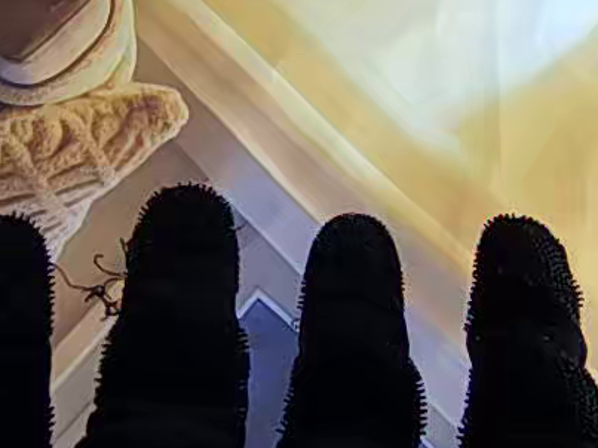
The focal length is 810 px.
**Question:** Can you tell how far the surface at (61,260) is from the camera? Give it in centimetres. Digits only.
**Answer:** 53.1

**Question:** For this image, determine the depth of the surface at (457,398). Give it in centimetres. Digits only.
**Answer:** 58.8

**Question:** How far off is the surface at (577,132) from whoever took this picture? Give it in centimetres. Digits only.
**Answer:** 64.6

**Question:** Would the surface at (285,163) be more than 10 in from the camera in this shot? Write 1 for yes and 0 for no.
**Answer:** 1

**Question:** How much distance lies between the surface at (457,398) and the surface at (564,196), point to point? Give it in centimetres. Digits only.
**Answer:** 18.0

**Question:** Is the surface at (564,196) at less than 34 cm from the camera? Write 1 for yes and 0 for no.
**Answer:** 0

